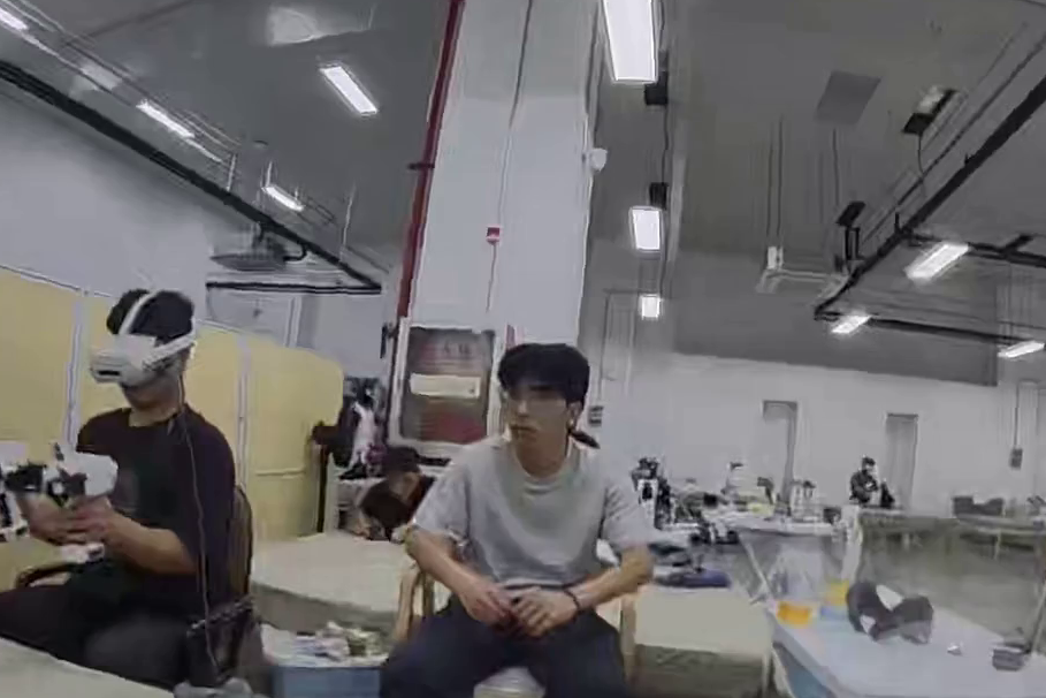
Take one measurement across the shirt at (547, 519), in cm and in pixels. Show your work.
Real size ~ 42.4 cm
Opposite edges: (457, 455), (598, 556)
Size in pixels = sqrt((598 - 457)**2 + (556 - 455)**2) = 173 px
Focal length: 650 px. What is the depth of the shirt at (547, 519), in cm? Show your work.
Depth = focal length * real size / size in pixels = 650 * 42.4 / 173 = 159.3 cm
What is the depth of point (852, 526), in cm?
115.5
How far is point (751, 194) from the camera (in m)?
9.186
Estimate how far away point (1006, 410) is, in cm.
892.3
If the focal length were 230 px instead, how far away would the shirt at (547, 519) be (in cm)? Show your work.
Depth = focal length * real size / size in pixels = 230 * 42.4 / 173 = 56.4 cm
